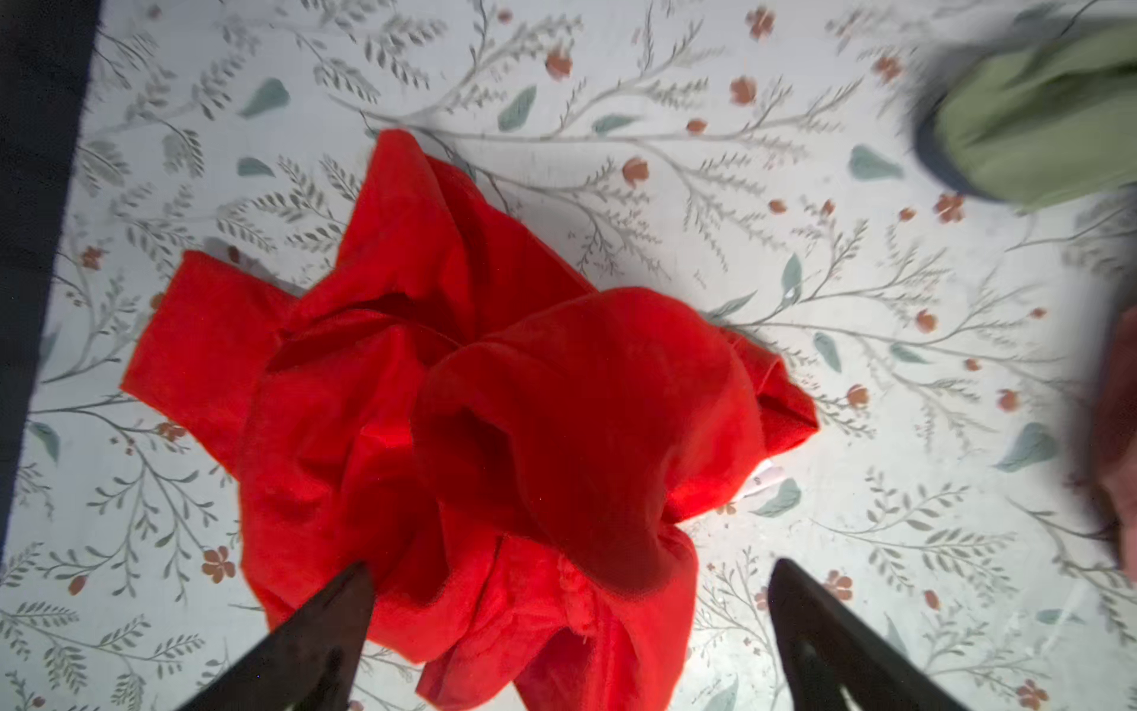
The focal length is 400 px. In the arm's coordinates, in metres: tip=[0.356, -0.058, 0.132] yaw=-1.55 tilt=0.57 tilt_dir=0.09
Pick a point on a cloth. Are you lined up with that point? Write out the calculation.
Cloth: pixel (1036, 122)
Going straight down, the gripper lands at: (574, 482)
Offset right in the picture ≈ 0.215 m
Offset up in the picture ≈ 0.158 m
Picture right, in the arm's axes = (cos(yaw), sin(yaw)) = (cos(-1.55), sin(-1.55)) = (0.021, -1.000)
Picture up, in the arm's axes = (-sin(yaw), cos(yaw)) = (1.000, 0.021)
Move = offset right * picture right + offset up * picture up = 0.215 * (0.021, -1.000) + 0.158 * (1.000, 0.021) = (0.163, -0.212) m
New position = tip + move = (0.356, -0.058) + (0.163, -0.212) = (0.519, -0.270) m
Length of the move = sqrt(0.163^2 + (-0.212)^2) = 0.267 m
Lined up (within 0.02 m)? 0.267 >= 0.02, so no
